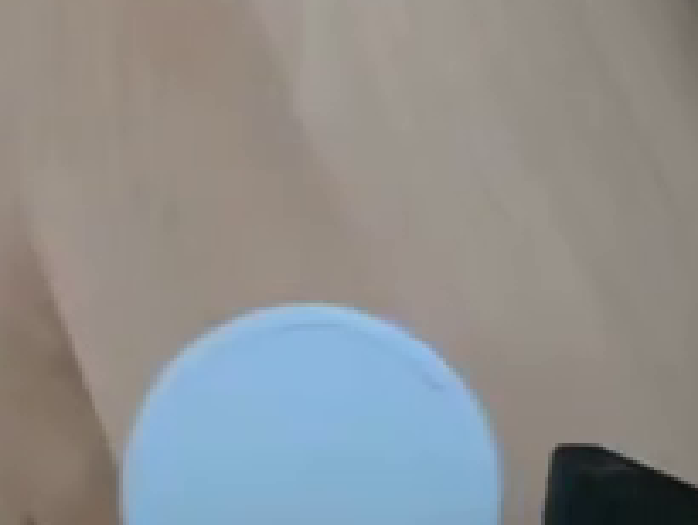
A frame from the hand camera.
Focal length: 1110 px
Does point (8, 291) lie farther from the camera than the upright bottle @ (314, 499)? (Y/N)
Y.
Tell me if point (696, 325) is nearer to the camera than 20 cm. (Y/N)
Y.
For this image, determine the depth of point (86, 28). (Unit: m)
0.179 m.
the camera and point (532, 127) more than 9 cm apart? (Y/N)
Y.
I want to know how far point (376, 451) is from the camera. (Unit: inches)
4.0 in.
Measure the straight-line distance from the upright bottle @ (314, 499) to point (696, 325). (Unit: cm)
8.9 cm.
